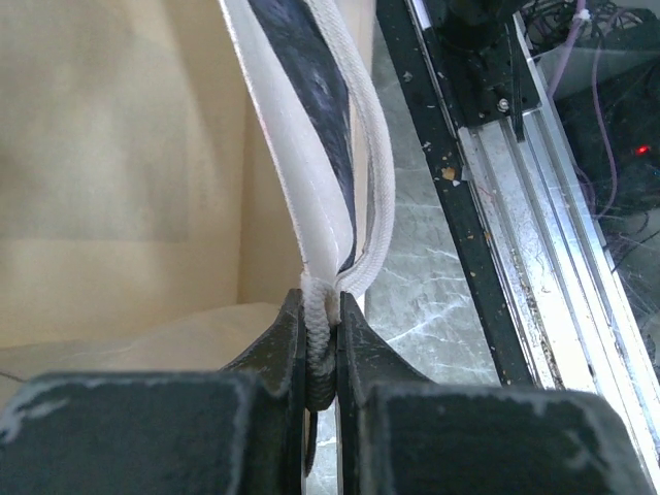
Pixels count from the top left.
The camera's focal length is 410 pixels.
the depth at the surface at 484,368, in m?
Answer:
0.383m
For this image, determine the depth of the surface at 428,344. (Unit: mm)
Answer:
395mm
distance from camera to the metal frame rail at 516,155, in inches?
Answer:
15.4in
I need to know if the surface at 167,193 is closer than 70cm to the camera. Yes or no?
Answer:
yes
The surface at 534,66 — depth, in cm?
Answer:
39.5cm
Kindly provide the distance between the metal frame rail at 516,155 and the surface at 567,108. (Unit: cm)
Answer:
6.6cm
